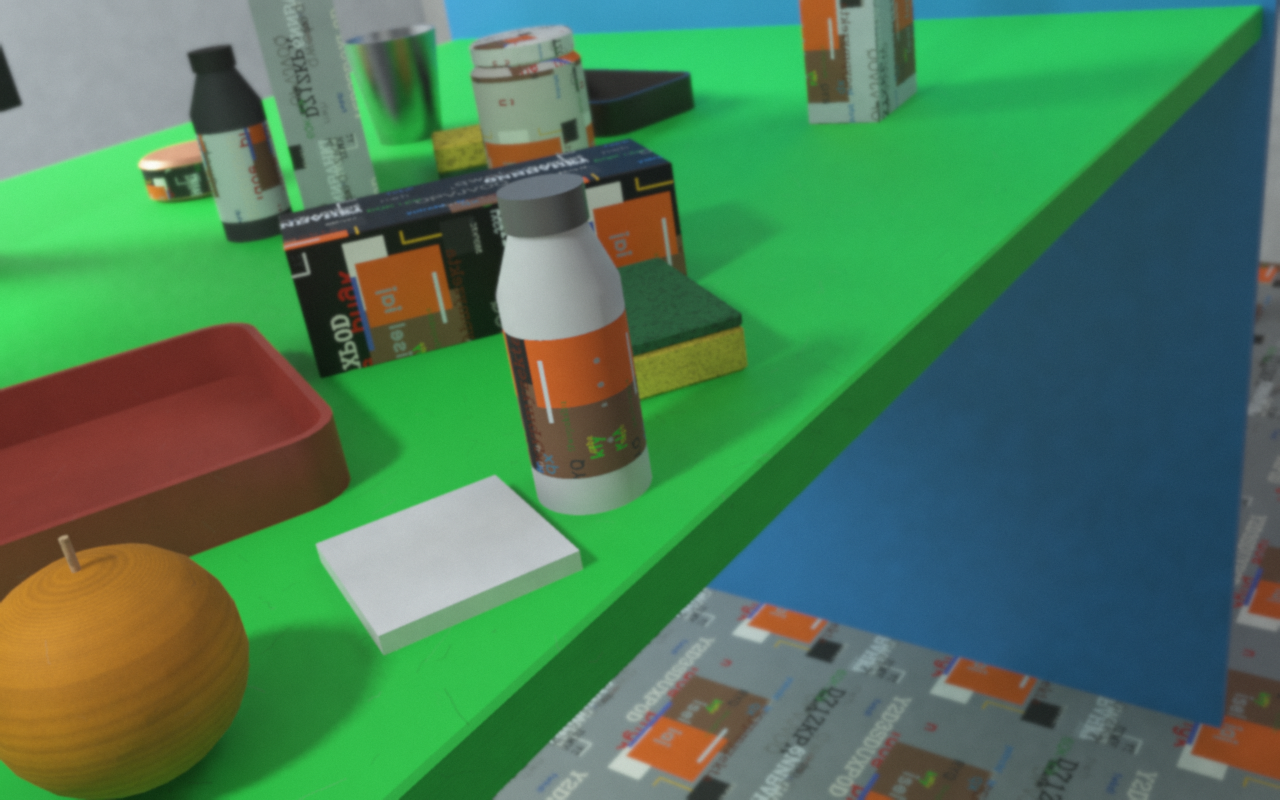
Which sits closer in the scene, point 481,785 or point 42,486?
point 481,785

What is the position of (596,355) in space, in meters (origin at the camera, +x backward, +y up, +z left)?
(-0.414, 0.015, 0.015)

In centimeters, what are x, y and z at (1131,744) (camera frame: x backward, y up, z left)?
(-142.7, -40.8, -58.2)

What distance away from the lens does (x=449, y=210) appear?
0.585m

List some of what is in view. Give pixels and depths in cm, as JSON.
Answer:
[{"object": "cup", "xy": [398, 82], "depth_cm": 104.4}, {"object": "jar", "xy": [530, 94], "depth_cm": 82.8}]

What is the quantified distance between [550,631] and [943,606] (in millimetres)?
1306

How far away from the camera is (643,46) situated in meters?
1.377

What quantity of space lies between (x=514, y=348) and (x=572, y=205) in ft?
0.179

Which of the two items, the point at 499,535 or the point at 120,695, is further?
the point at 499,535

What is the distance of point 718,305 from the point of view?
53.2cm

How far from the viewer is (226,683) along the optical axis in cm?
32.5

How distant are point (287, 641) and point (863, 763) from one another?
1.194 metres

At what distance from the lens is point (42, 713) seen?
0.299 metres

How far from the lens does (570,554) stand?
0.401 meters

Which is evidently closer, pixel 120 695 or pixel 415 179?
pixel 120 695

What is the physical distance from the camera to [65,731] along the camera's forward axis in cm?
30.0

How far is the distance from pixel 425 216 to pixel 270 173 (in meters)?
0.310

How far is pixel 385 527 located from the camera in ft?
1.428
